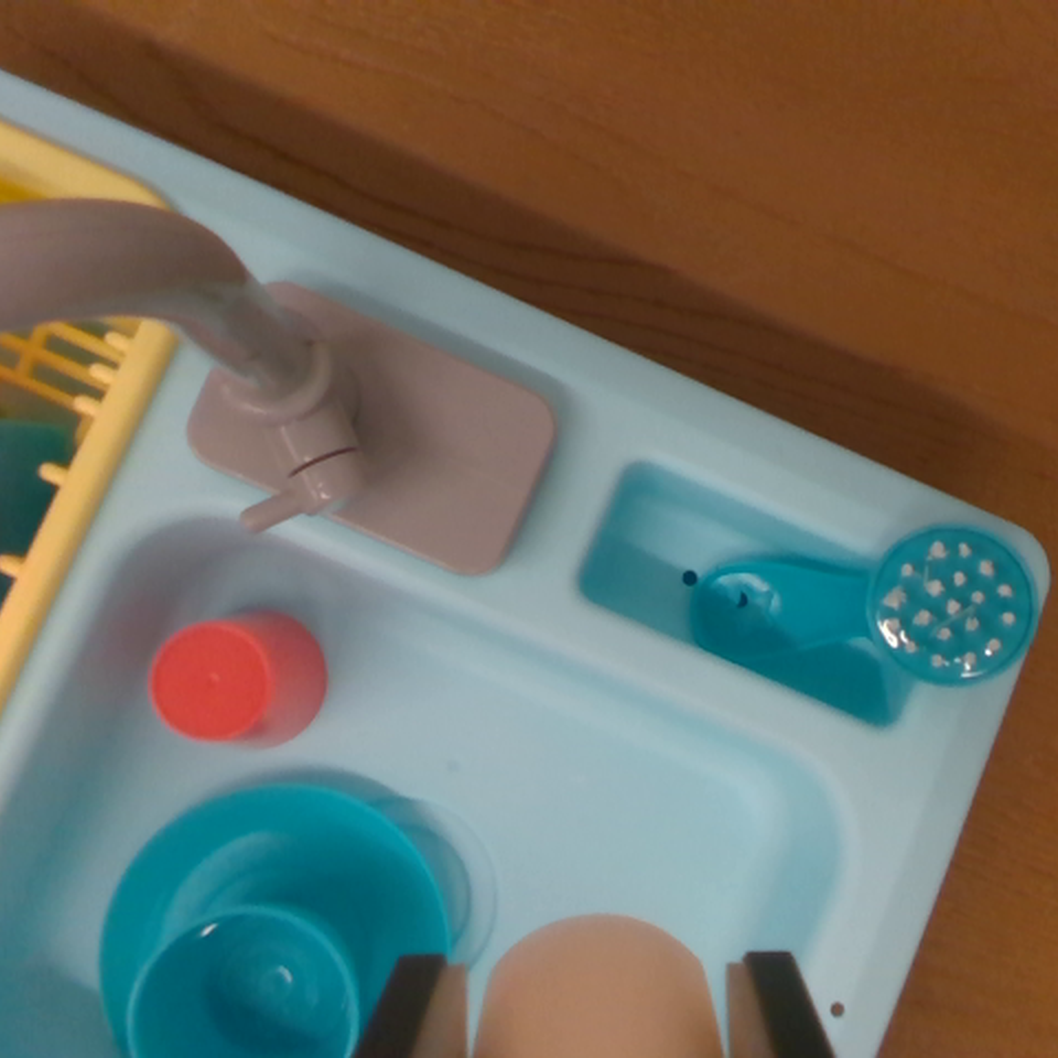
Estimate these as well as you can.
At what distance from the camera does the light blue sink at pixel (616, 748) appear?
16.0 inches.
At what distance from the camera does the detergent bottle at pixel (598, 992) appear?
5.9 inches.
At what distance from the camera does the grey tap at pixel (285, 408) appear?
11.4 inches.
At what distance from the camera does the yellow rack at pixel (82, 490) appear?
13.2 inches.
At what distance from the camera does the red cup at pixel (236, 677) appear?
13.7 inches.
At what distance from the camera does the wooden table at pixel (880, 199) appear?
18.2 inches.
